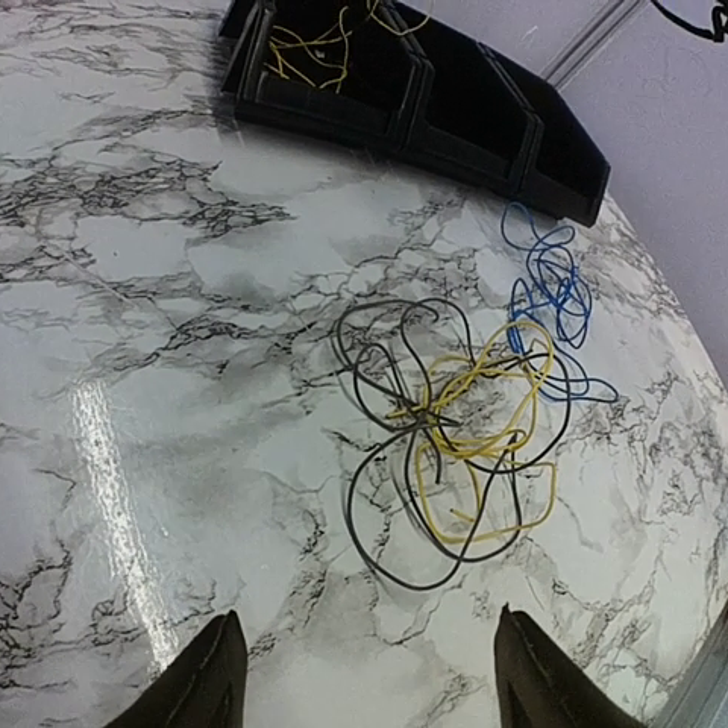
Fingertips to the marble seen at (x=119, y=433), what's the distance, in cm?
That's about 13.6 centimetres.
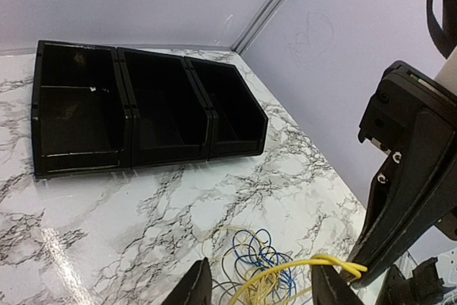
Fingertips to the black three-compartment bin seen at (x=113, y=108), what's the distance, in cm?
That's about 31.0 centimetres.
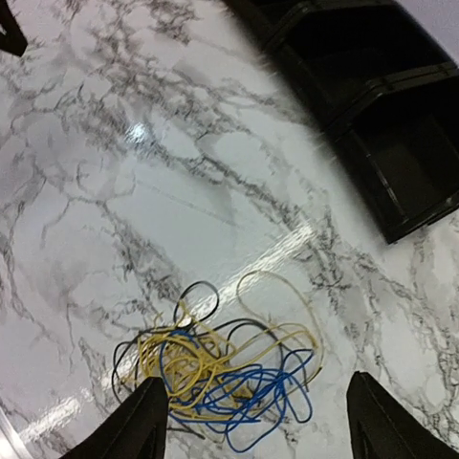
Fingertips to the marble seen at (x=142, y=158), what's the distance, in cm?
That's about 26.3 centimetres.
